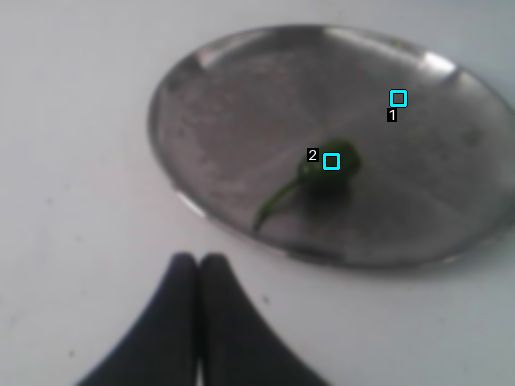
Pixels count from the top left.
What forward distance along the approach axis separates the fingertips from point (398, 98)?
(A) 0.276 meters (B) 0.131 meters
(A)
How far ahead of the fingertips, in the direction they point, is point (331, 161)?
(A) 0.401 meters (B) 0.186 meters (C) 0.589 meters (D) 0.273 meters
(B)
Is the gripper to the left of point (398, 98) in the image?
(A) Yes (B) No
(A)
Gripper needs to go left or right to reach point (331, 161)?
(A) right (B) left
(A)
